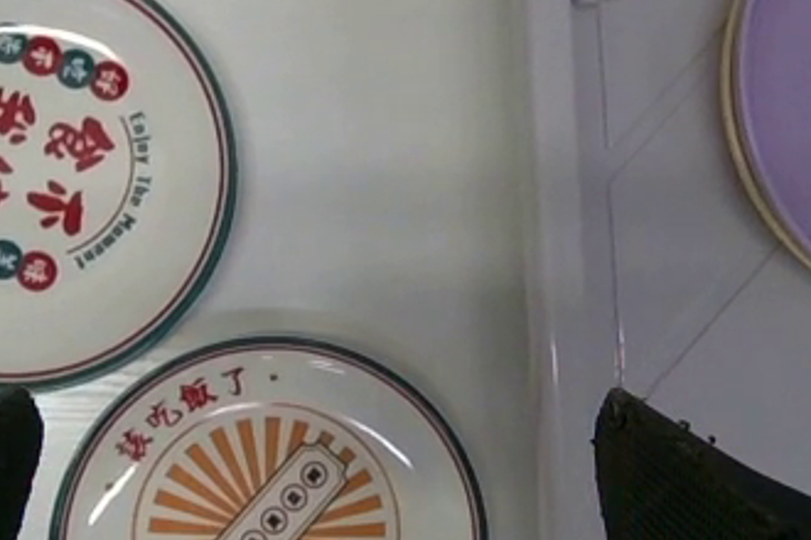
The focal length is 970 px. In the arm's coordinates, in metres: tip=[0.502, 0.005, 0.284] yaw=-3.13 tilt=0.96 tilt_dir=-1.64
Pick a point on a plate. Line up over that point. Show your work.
Plate: pixel (8, 141)
Where the gripper would land: (270, 383)
Error right in the image: about -0.110 m
Error up in the image: about 0.099 m
Image right, in the arm's axes = (cos(yaw), sin(yaw)) = (cos(-3.13), sin(-3.13)) = (-1.000, -0.012)
Image up, in the arm's axes = (-sin(yaw), cos(yaw)) = (0.012, -1.000)
Move = error right * image right + error up * image up = -0.110 * (-1.000, -0.012) + 0.099 * (0.012, -1.000) = (0.111, -0.098) m
Goal = tip + move = (0.502, 0.005) + (0.111, -0.098) = (0.613, -0.093) m
Length of the move = sqrt(0.111^2 + (-0.098)^2) = 0.148 m
Lined up already (within 0.02 m)? 0.148 >= 0.02, so no
